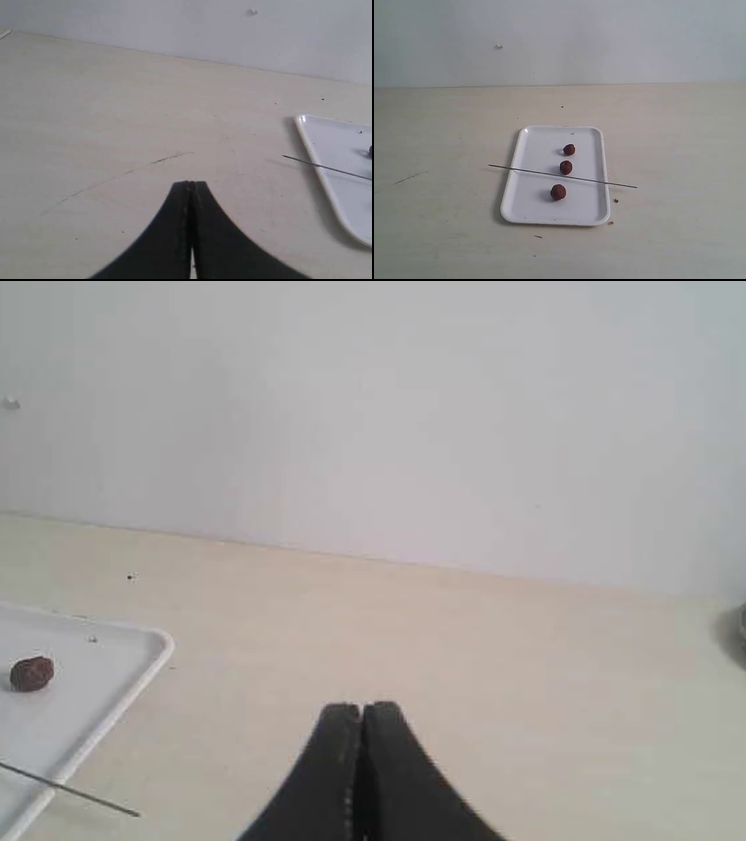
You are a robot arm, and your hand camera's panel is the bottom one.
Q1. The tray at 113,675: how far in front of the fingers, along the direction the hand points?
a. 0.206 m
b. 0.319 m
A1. b. 0.319 m

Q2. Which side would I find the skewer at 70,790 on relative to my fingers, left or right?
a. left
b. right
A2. a. left

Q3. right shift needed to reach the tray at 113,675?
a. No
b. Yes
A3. a. No

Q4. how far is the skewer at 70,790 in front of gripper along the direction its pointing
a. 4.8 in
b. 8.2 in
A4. b. 8.2 in

